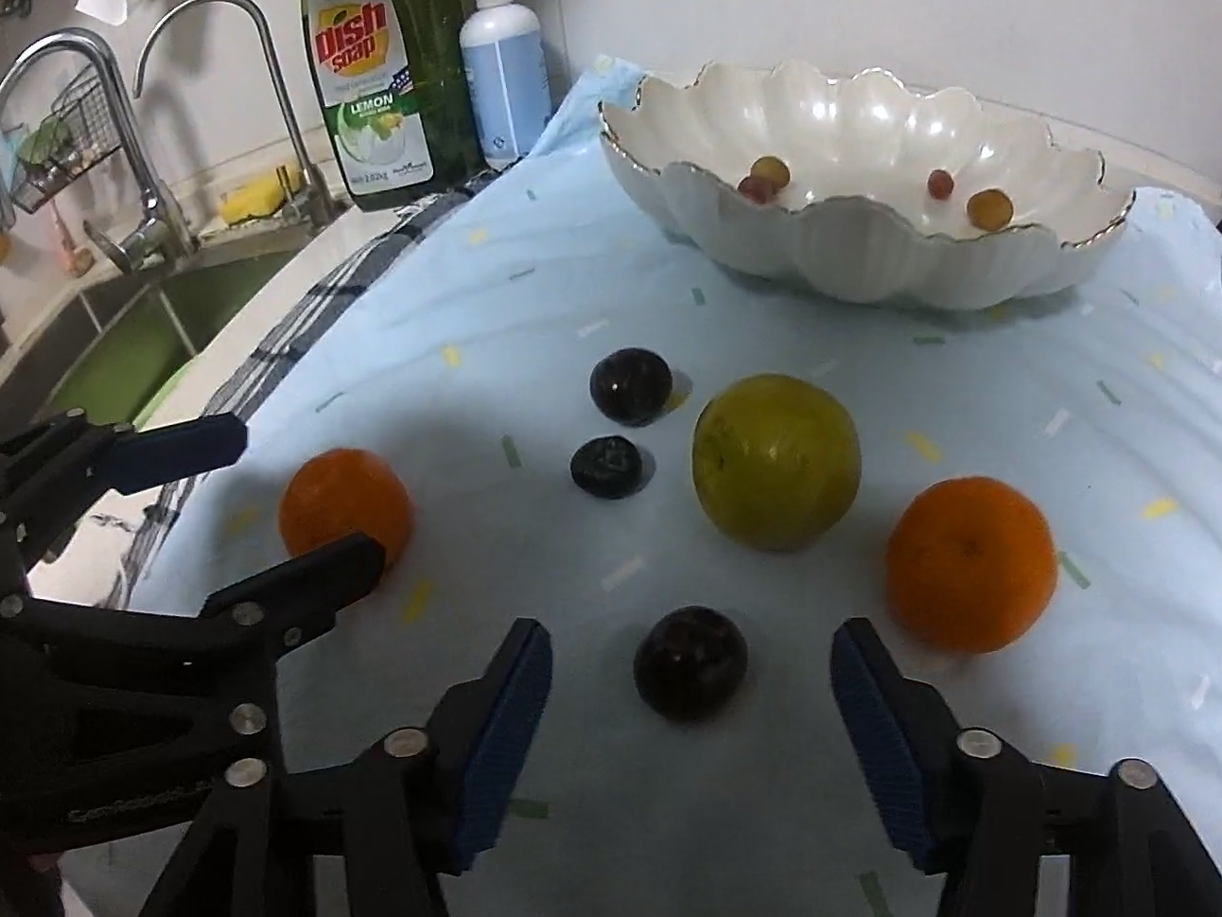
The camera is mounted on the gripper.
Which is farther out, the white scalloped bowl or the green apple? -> white scalloped bowl
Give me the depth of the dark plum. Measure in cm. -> 12.7
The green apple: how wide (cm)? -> 4.6
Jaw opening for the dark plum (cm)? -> 2.5
